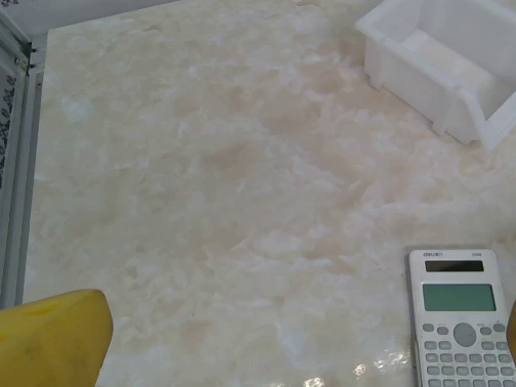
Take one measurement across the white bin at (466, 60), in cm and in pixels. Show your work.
Physical span ≈ 13.1 cm
Edge pixels: (414, 107), (492, 2)
Span in pixels = √((492 - 414)² + (107 - 2)²) = 131 px
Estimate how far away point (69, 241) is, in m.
0.41
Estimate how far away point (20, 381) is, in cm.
6.6
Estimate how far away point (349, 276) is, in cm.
37.5
